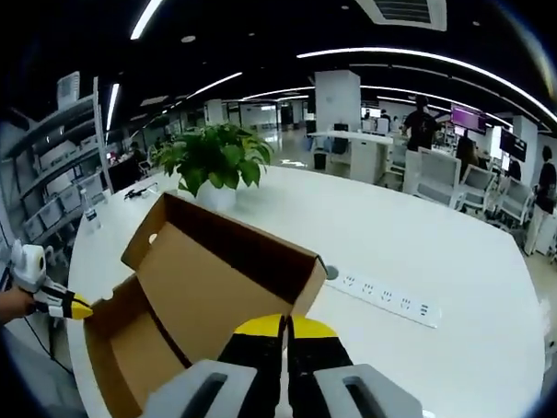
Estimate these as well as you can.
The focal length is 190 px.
What's the range from the camera to pixel (423, 263)? -> The depth is 355 mm.
How far does the camera sit from the box at (202, 300)? -> It's about 188 mm away.
What's the distance from my viewpoint to the white power strip at (386, 296)? -> Close to 298 mm.
Depth ordering question: pixel (178, 149) in front of pixel (216, 110) relative to the camera? -> Yes.
ok so pixel (258, 108) and pixel (232, 128), which one is further away from the camera in this shot -> Looks like pixel (258, 108).
Camera-to-pixel (362, 289) range? -> Roughly 324 mm from the viewpoint.
